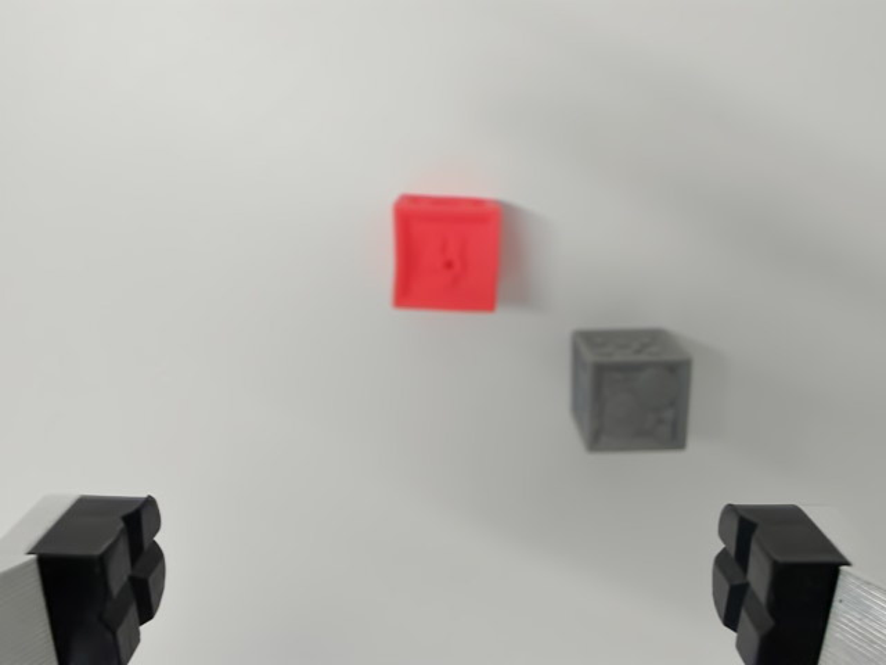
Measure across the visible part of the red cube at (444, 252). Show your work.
Physical size ≈ 5.2 cm
Edge pixels: (395, 251), (498, 255)
Size in the image = √((498 − 395)² + (255 − 251)²) = 103 px
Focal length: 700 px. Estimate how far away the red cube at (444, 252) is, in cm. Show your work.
Distance from the camera = focal length × physical size ÷ size in the image = 700 × 5.2 ÷ 103 = 35.3 cm
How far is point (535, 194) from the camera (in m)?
0.395
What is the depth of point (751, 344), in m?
0.419
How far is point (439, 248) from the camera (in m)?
0.356
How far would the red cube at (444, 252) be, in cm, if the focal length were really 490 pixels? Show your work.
Distance from the camera = focal length × physical size ÷ size in the image = 490 × 5.2 ÷ 103 = 24.7 cm
